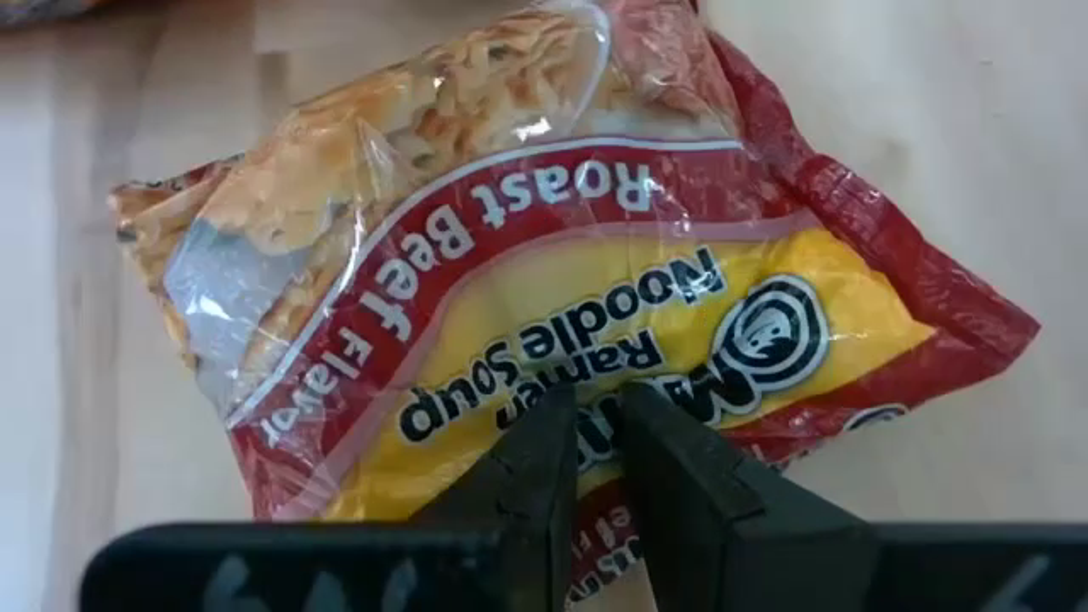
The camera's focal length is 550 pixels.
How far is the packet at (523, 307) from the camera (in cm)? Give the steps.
Physical size ≈ 12.0 cm
Opposite edges: (235, 449), (829, 158)
Size in pixels = sqrt((829 - 235)^2 + (449 - 158)^2) = 661 px
Depth = focal length * physical size / size in pixels = 550 * 12.0 / 661 = 10.0 cm
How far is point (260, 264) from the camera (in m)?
0.094
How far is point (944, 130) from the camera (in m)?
0.137
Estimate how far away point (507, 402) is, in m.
0.094
